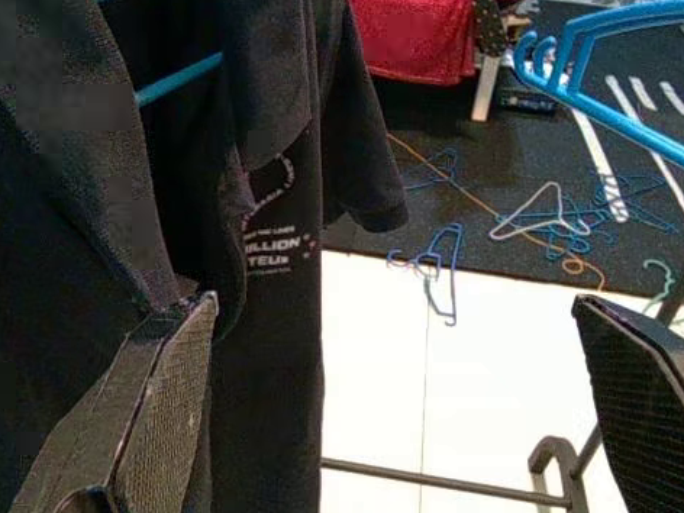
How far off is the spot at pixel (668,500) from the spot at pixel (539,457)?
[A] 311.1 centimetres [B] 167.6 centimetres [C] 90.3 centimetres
C
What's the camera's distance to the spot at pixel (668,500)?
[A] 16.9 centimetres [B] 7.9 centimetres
B
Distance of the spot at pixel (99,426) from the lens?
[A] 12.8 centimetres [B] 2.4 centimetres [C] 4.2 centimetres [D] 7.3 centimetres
D
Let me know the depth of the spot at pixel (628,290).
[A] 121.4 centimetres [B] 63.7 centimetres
A
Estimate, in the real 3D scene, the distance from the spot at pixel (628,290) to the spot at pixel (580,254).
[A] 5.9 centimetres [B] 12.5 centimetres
B
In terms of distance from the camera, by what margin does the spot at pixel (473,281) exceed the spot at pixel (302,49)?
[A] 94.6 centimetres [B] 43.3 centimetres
A
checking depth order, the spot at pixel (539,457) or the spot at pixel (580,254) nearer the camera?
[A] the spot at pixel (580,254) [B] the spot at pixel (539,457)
B
